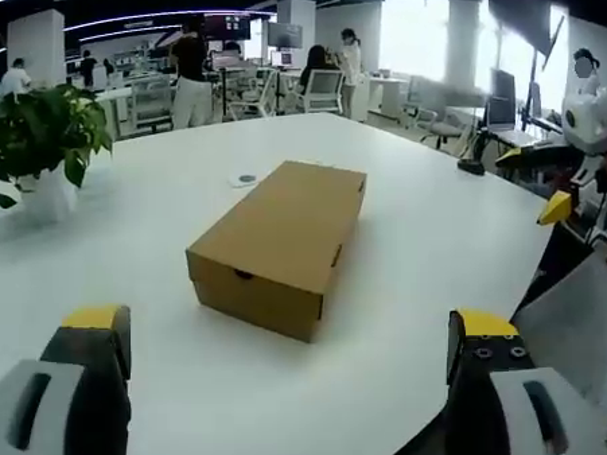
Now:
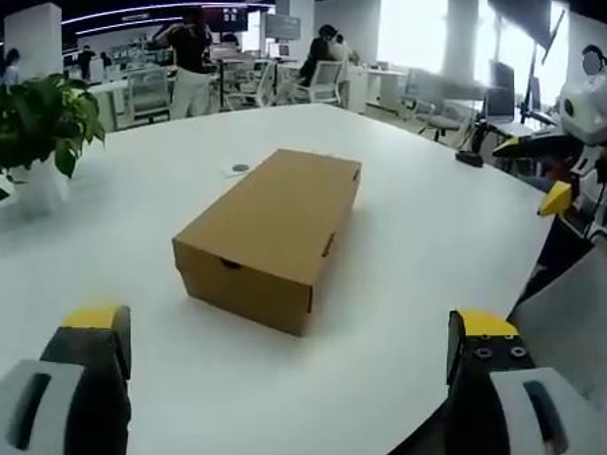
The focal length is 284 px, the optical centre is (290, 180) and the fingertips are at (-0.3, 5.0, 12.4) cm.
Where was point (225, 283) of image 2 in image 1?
[237, 292]
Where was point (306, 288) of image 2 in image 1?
[316, 297]
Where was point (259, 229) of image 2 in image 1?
[269, 240]
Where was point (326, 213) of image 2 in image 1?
[333, 224]
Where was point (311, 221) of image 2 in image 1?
[319, 232]
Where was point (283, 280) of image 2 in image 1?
[294, 289]
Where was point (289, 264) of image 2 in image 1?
[300, 274]
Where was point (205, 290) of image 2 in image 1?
[217, 298]
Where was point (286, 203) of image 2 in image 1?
[294, 215]
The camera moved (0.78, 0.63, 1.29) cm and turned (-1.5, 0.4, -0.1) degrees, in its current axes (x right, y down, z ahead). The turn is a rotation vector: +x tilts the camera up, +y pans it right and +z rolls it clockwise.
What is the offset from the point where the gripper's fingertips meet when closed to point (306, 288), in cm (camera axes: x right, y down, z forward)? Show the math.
Same point in image 1: (316, 297)
Lens distortion: small
Without the rotation = (316, 297) rotated by (1.5, -0.4, 0.1) degrees = (314, 288)
Parallax in x = 314 - 306 = 8 px, too small to triangulate
Depth ~ 23.7 cm
Right of the camera ~ 1.4 cm
Down from the camera ~ 9.5 cm
Offset = (right, down, depth) - fingertips = (1.4, 9.5, 23.7) - (-0.3, 5.0, 12.4) = (1.7, 4.5, 11.3) cm
Between the fingers? no
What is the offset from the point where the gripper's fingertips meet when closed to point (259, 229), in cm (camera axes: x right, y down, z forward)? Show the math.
Same point in image 1: (269, 240)
Lens distortion: small
Without the rotation = (269, 240) rotated by (1.5, -0.4, 0.1) degrees = (267, 232)
Parallax in x = 267 - 259 = 8 px, too small to triangulate
Depth ~ 30.6 cm
Right of the camera = (x - centre x) * depth / focal length = (259 - 290) * 30.6 / 284 = -3.3 cm
Down from the camera = (y - centre y) * depth / focal length = (229 - 180) * 30.6 / 284 = 5.3 cm
Offset = (right, down, depth) - fingertips = (-3.3, 5.3, 30.6) - (-0.3, 5.0, 12.4) = (-3.0, 0.3, 18.2) cm
Between the fingers? no
